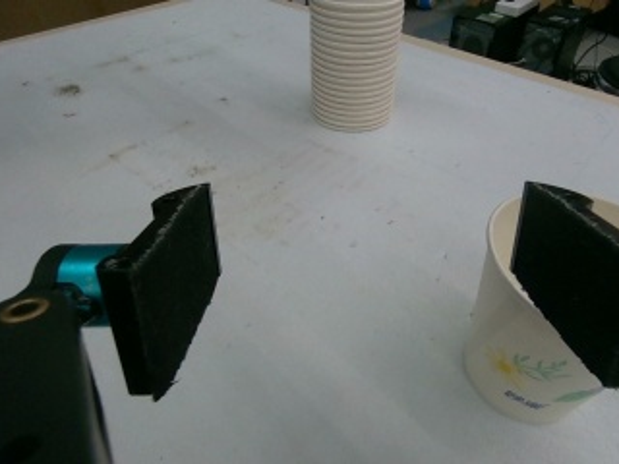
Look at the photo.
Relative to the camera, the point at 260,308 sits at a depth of 8.9 in.
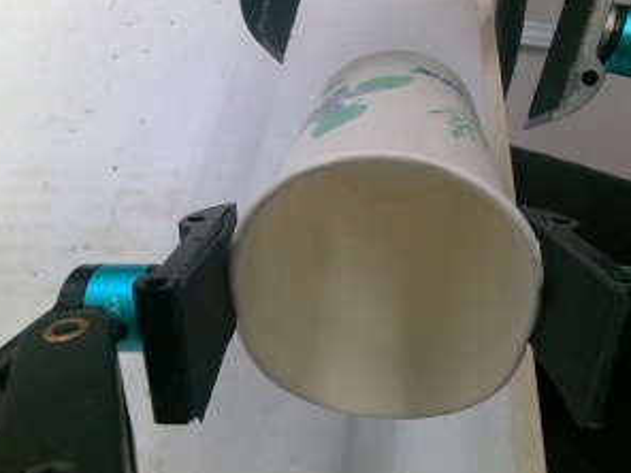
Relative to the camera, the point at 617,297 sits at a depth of 2.4 in.
